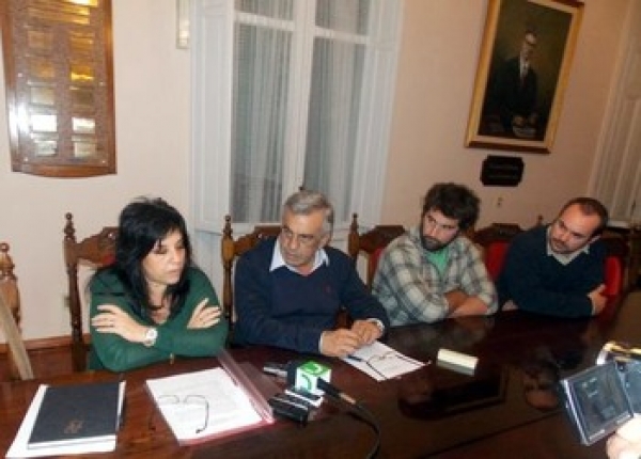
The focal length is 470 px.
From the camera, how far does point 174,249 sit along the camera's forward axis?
1.30 metres

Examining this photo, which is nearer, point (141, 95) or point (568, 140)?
point (141, 95)

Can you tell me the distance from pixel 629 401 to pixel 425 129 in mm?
2444

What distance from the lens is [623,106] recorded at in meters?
3.98

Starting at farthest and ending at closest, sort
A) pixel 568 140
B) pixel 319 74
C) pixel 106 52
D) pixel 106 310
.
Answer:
pixel 568 140 → pixel 319 74 → pixel 106 52 → pixel 106 310

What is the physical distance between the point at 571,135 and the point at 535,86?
74 centimetres

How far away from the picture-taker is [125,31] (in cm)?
222

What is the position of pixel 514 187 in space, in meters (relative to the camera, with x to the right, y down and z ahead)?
(1.56, -0.34, 3.76)

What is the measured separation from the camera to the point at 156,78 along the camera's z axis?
233 cm

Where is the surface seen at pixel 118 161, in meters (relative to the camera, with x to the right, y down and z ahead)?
(-1.02, -0.34, 2.35)

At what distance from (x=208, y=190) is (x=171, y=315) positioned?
4.11 ft

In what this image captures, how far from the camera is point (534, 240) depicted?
1.93 m

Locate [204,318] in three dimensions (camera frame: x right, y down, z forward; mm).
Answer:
(-321, 247, 1294)

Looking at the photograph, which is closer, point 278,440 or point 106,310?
point 278,440

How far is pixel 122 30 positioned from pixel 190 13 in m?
0.34

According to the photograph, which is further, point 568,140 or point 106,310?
point 568,140

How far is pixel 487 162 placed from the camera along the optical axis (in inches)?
138

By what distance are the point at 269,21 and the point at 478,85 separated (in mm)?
1562

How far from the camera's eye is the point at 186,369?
1.09 meters

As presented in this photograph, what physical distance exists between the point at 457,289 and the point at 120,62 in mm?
1867

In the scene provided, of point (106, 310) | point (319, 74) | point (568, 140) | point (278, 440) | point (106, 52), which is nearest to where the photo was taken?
point (278, 440)

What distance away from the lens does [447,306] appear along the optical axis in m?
1.63

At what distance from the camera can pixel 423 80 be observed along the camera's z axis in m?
3.05
